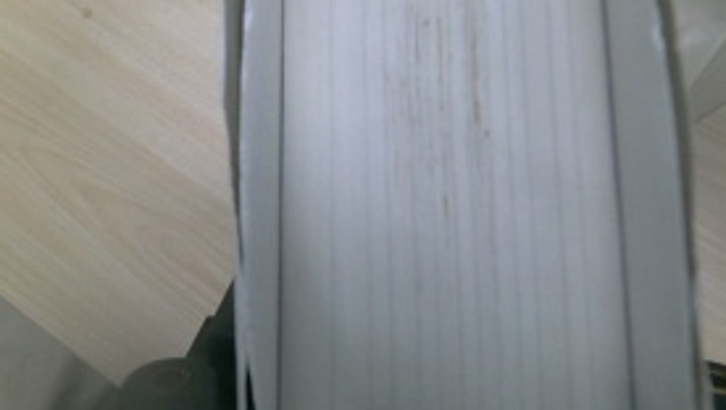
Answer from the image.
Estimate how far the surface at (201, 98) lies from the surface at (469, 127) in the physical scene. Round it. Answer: 0.26 m.
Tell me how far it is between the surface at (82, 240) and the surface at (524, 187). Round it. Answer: 0.28 m.
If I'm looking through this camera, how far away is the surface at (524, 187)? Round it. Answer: 0.07 m.
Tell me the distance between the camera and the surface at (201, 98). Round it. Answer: 0.31 m.
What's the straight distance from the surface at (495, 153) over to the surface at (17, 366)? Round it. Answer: 0.38 m.
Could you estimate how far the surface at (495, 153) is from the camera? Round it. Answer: 0.07 m.
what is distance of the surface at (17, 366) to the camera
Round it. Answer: 0.35 m.
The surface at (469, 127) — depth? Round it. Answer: 0.07 m.
